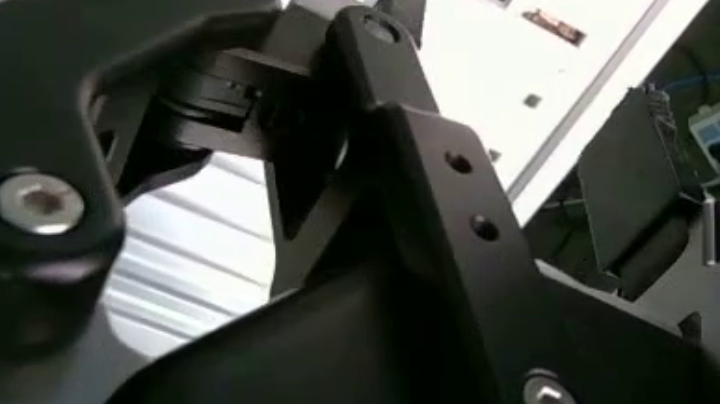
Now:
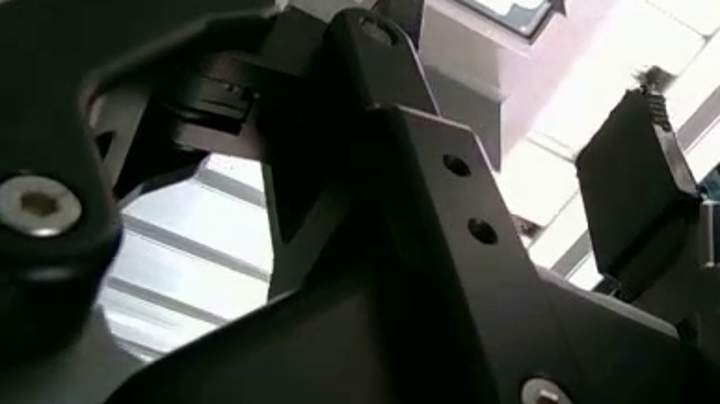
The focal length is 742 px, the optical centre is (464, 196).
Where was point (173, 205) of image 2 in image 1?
hidden
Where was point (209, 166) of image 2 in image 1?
out of view
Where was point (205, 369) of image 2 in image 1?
on the gripper
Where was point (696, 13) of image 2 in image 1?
out of view
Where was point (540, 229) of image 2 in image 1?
[580, 39]
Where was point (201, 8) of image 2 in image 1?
on the gripper
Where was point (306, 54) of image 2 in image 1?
on the gripper
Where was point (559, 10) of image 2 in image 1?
out of view
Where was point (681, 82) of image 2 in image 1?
out of view
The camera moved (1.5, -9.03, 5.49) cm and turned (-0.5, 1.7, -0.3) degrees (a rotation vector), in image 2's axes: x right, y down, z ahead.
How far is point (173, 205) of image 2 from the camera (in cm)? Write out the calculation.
Match in image 1: hidden, so can't triangulate
Estimated depth ≈ 29.0 cm
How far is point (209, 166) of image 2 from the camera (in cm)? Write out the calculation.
Match in image 1: out of view, so can't triangulate
Estimated depth ≈ 27.8 cm
